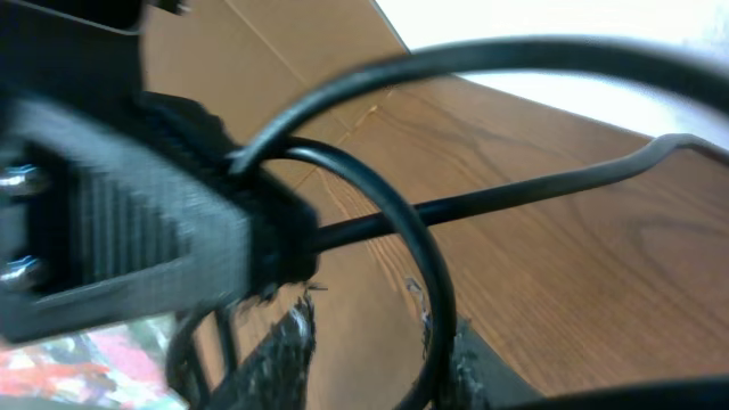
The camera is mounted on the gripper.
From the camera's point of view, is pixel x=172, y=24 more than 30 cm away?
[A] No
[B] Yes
B
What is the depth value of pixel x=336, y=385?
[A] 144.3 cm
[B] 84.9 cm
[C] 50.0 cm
C
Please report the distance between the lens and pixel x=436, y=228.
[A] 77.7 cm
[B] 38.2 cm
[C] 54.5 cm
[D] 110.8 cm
C
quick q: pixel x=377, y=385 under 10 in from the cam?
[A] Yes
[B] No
B
